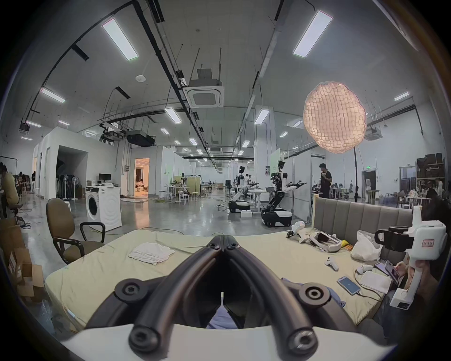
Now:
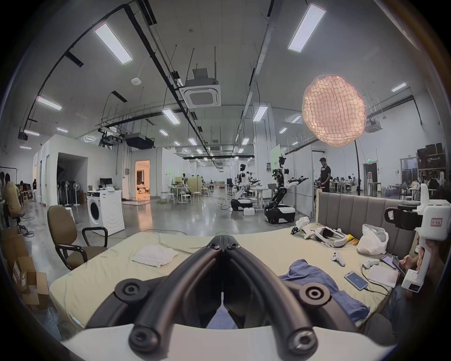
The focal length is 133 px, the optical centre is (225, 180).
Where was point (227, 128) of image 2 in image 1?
[229, 129]
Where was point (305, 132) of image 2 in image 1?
[305, 137]
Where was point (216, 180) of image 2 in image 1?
[215, 181]
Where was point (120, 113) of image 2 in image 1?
[123, 110]
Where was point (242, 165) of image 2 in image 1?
[242, 167]
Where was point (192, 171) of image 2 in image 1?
[192, 171]
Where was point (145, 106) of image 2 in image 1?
[148, 103]
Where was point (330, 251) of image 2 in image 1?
[324, 255]
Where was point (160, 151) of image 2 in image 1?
[160, 149]
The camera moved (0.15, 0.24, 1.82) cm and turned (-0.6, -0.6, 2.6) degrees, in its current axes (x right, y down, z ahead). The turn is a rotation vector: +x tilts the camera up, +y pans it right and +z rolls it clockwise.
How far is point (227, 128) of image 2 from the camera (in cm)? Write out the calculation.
Same point in image 1: (229, 129)
Lens distortion: small
Corrected for the turn = (229, 129) rotated by (0.6, 0.6, -2.6) degrees = (228, 127)
Shift in x = 228 − 227 = 1 px, too small to triangulate
Depth by eye ≈ 845.1 cm
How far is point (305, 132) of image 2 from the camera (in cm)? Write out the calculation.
Same point in image 1: (305, 137)
Lens distortion: too large to triangulate
Depth by eye ≈ 790.7 cm
